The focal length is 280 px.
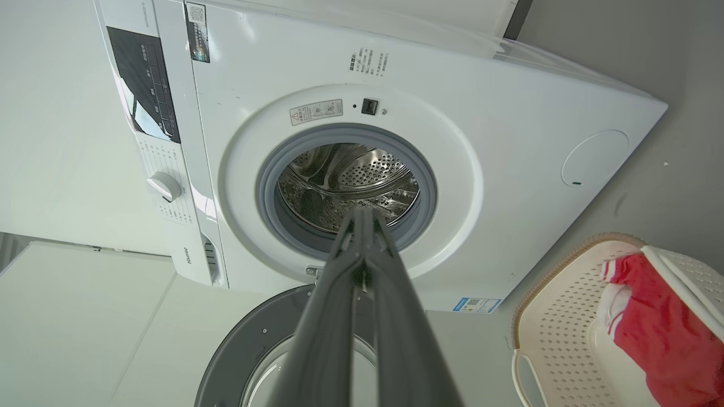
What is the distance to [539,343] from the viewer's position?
1.662 feet

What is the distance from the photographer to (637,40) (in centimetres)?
49.5

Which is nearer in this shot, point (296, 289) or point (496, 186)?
point (496, 186)

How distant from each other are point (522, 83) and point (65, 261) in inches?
81.32

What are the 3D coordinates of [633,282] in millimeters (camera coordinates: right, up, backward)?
(402, -121, -391)

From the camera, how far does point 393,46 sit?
0.350 metres

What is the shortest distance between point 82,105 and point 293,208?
3.245 feet

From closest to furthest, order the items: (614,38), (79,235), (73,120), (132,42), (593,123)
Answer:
(132,42), (593,123), (614,38), (73,120), (79,235)

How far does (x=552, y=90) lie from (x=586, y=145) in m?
0.132

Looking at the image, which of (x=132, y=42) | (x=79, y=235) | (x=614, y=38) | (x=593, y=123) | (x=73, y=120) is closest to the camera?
(x=132, y=42)

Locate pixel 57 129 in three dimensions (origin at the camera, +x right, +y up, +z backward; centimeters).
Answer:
(-117.9, 27.8, -104.5)

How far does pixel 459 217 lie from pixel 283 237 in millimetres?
370

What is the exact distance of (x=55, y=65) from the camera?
0.902 m

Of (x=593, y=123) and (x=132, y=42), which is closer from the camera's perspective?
(x=132, y=42)

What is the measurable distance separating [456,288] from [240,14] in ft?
2.259

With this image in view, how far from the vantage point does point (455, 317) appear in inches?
40.86

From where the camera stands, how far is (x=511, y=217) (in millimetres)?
545

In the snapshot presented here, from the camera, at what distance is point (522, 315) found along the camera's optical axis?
51.1 cm

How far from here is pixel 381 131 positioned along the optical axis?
449 mm

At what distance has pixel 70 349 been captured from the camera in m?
1.103

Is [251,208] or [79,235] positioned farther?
[79,235]

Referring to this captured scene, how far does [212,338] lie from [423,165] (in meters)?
1.253

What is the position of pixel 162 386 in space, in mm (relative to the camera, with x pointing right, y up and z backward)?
(-780, -740, -1076)
